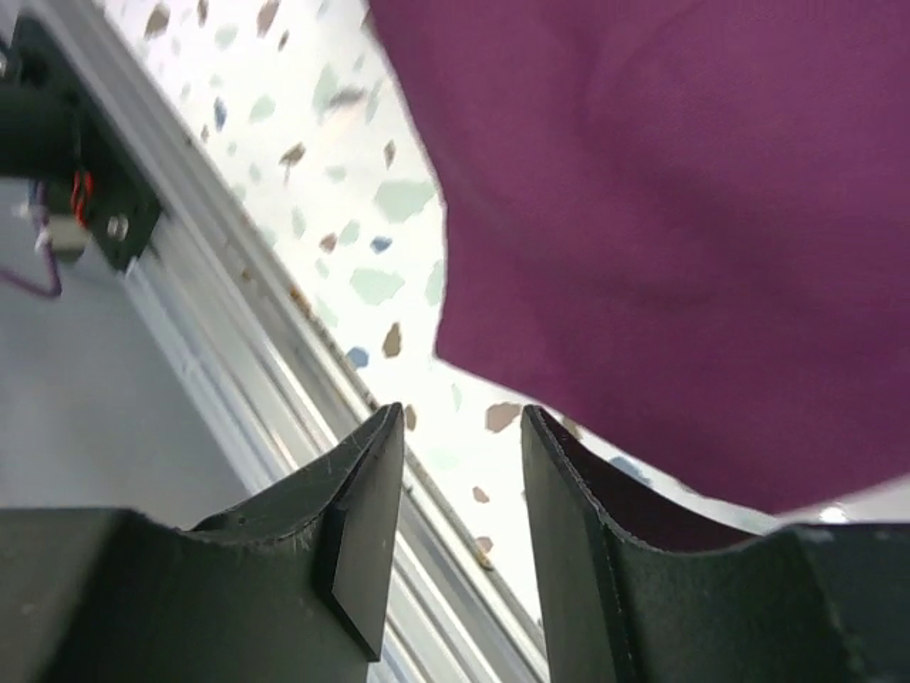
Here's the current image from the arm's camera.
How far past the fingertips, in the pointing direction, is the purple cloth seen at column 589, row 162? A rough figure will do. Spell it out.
Seven centimetres.

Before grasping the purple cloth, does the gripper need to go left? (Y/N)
N.

